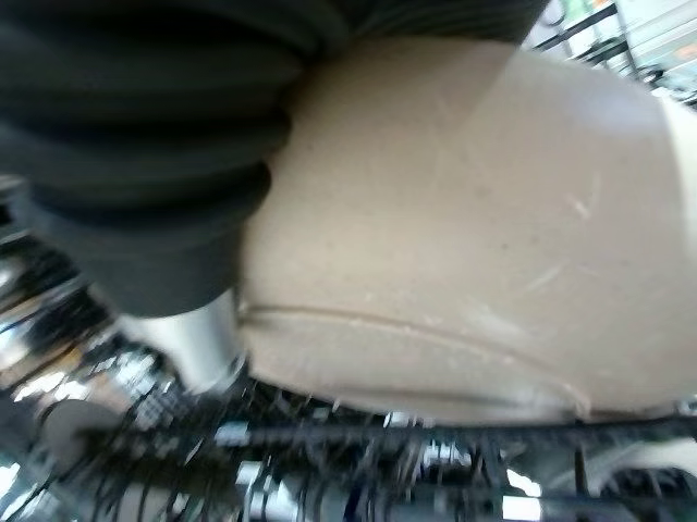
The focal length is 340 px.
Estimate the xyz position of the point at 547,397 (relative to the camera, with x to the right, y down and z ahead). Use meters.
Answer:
(0.068, 0.038, 0.109)

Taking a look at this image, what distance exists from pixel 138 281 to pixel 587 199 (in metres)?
0.096

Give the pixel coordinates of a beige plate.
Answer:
(469, 228)

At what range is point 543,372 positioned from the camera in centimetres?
9.7

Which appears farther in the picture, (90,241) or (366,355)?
(366,355)

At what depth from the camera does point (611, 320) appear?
0.272 ft

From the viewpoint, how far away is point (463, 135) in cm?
7.1

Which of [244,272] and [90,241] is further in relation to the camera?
[244,272]

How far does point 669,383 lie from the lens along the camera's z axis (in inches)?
3.91

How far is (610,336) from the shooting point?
0.283ft

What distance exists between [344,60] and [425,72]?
0.63 inches

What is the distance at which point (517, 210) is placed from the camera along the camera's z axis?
0.239 feet

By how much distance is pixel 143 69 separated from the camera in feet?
0.137

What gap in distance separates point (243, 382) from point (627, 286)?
0.114 metres

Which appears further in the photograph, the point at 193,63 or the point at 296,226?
the point at 296,226

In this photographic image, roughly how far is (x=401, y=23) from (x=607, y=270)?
0.067m

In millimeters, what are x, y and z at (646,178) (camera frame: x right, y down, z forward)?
(64, -20, 69)

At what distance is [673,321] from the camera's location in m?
0.082
